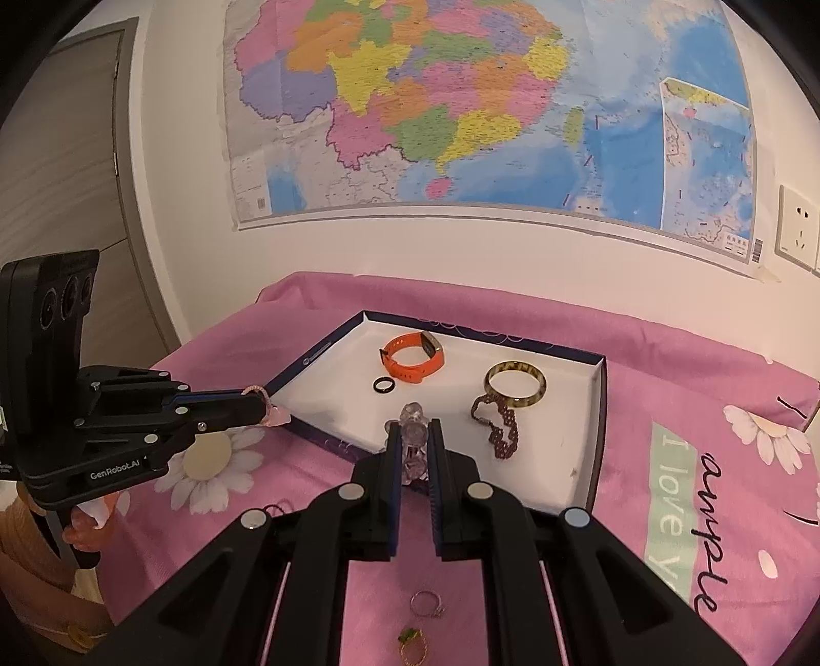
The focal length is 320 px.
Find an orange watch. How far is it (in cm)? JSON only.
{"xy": [408, 373], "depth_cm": 31.5}
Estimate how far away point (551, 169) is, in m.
0.287
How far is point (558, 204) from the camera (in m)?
0.306
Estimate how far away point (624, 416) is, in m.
0.247
